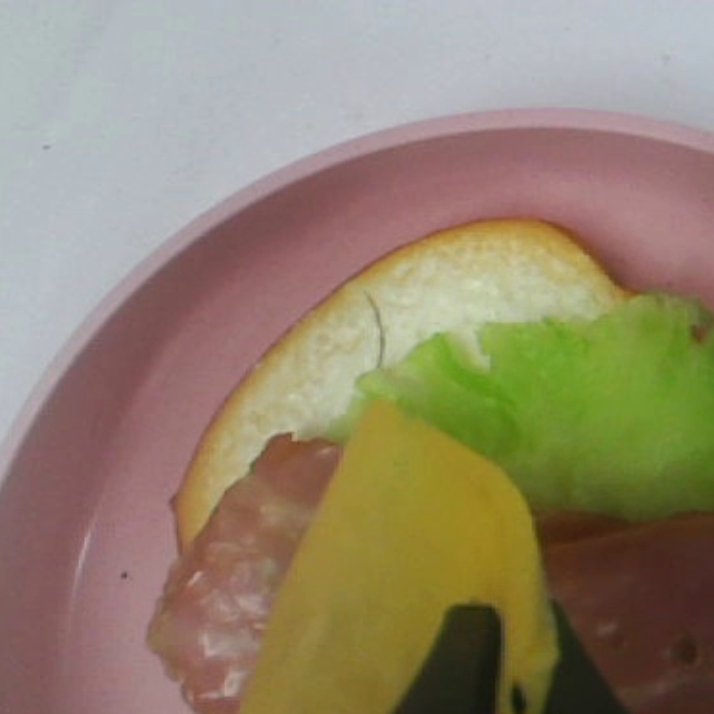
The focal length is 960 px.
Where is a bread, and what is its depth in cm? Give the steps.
Location: (515, 269)
Endpoints: (194, 451), (573, 240)
Span in the image = √((573 − 194)² + (451 − 240)²) = 434 px
True span ≈ 7.9 cm
Depth = focal length × true span / span in the image = 960 × 7.9 / 434 = 17.5 cm
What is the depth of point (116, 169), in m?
0.200
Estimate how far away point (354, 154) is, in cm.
16.6
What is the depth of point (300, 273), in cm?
18.2
